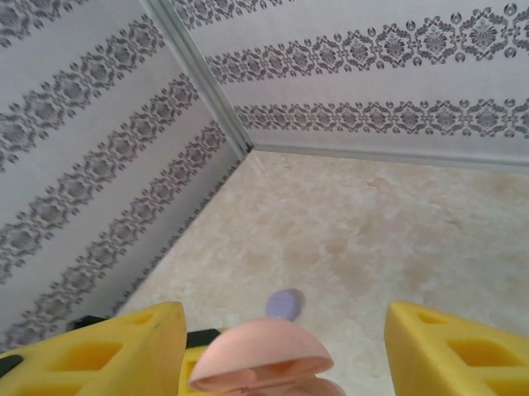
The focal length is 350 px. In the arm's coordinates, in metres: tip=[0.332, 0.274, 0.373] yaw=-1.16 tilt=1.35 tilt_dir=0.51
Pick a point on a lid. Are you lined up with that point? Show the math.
Lid: pixel (261, 356)
Going straight down, the gripper lands at: (311, 349)
Gap right in the image ≈ -0.015 m
Gap up in the image ≈ -0.001 m
Image right, in the arm's axes = (cos(yaw), sin(yaw)) = (cos(-1.16), sin(-1.16)) = (0.399, -0.917)
Image up, in the arm's axes = (-sin(yaw), cos(yaw)) = (0.917, 0.399)
Move = gap right · image right + gap up · image up = -0.015 · (0.399, -0.917) + (-0.001) · (0.917, 0.399) = (-0.007, 0.013) m
Goal = tip + move = (0.332, 0.274) + (-0.007, 0.013) = (0.325, 0.287) m
Distance to move = √((-0.007)² + 0.013²) = 0.015 m
Lined up (within 0.02 m)? 0.015 < 0.02, so yes
